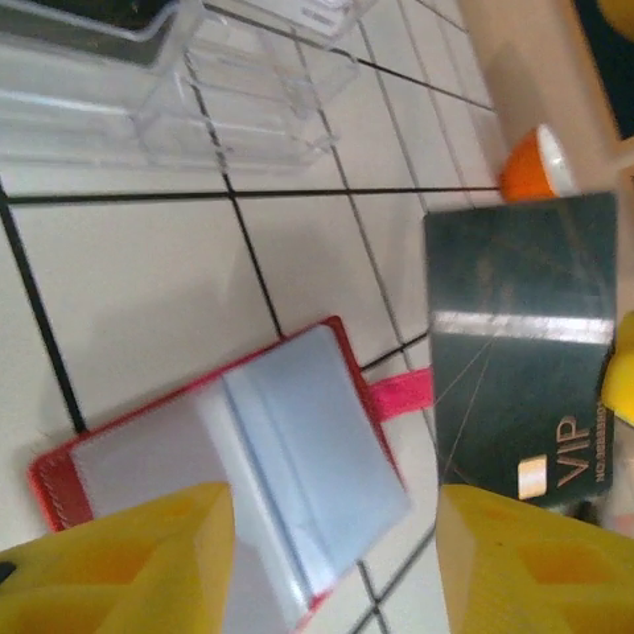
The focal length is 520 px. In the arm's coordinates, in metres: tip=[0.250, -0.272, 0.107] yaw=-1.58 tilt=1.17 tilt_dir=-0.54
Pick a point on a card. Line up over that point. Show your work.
Card: at (519, 344)
Spot straight below the gripper: (74, 532)
Error right in the picture ~ 0.049 m
Error up in the picture ~ 0.043 m
Picture right, in the arm's axes = (cos(yaw), sin(yaw)) = (cos(-1.58), sin(-1.58)) = (-0.009, -1.000)
Picture up, in the arm's axes = (-sin(yaw), cos(yaw)) = (1.000, -0.009)
Move = error right * picture right + error up * picture up = 0.049 * (-0.009, -1.000) + 0.043 * (1.000, -0.009) = (0.043, -0.049) m
Goal = tip + move = (0.250, -0.272) + (0.043, -0.049) = (0.293, -0.321) m
Length of the move = sqrt(0.043**2 + (-0.049)**2) = 0.065 m
Already lined up (within 0.02 m)? 0.065 >= 0.02, so no
